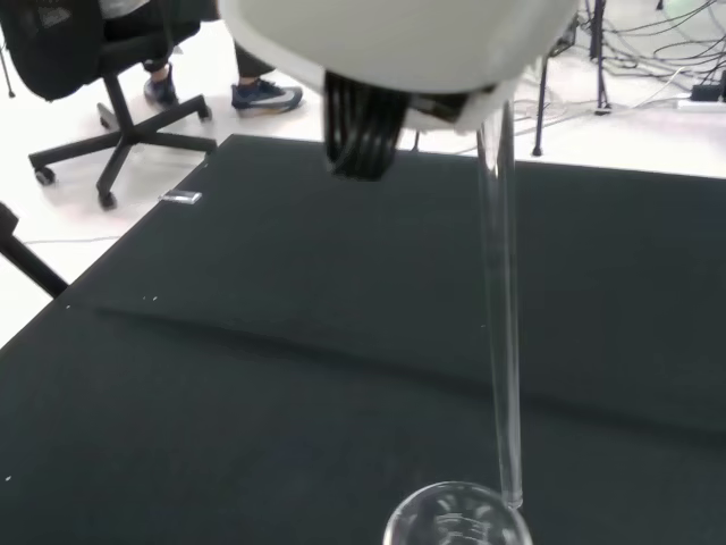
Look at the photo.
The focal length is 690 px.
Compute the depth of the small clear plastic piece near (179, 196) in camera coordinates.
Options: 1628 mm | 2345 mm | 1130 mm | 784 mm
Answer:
784 mm
